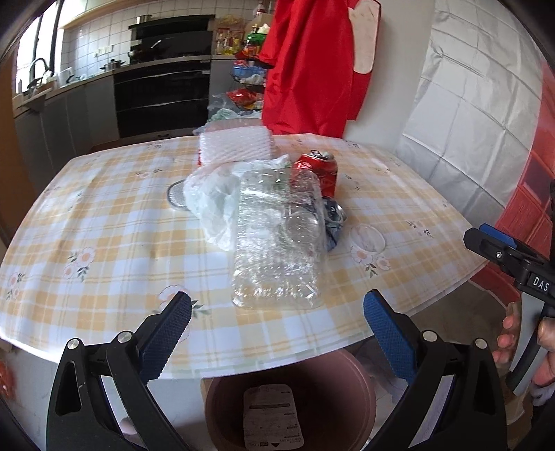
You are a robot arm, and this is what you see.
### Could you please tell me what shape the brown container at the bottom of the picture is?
The brown container is round.

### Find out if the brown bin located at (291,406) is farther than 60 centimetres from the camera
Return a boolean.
False

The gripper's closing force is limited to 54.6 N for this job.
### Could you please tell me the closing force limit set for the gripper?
The closing force limit is 54.6 N.

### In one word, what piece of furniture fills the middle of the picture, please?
Table

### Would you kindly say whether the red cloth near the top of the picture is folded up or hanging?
The red cloth is hanging.

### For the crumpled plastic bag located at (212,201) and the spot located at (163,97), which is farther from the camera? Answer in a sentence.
Between the crumpled plastic bag located at (212,201) and the spot located at (163,97), the object deeper in the scene is the spot located at (163,97).

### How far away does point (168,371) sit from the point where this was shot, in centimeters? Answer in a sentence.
From the look of it, point (168,371) is 15.7 centimetres from the camera.

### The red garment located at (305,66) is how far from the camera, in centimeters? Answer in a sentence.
The z-distance from the camera to the red garment located at (305,66) is 47.4 centimetres.

